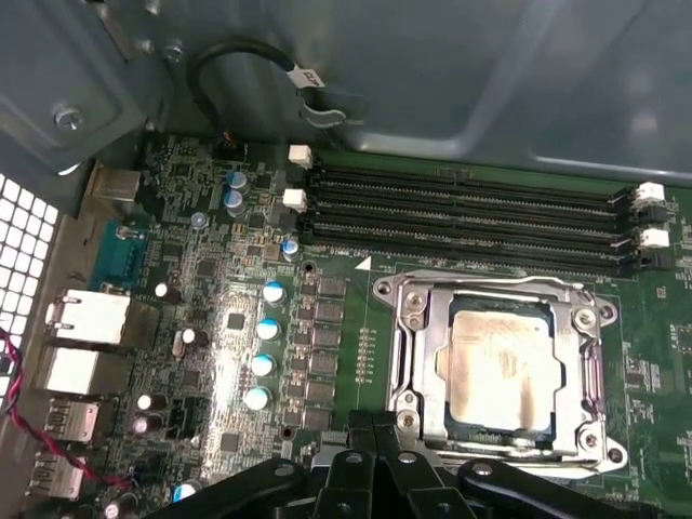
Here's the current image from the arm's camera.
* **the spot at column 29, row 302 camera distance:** 5.4 in.
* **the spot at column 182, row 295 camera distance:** 7.0 in.
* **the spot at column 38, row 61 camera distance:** 4.2 in.
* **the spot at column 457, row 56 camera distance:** 5.6 in.
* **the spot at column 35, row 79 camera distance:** 4.3 in.
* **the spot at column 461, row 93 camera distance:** 6.2 in.
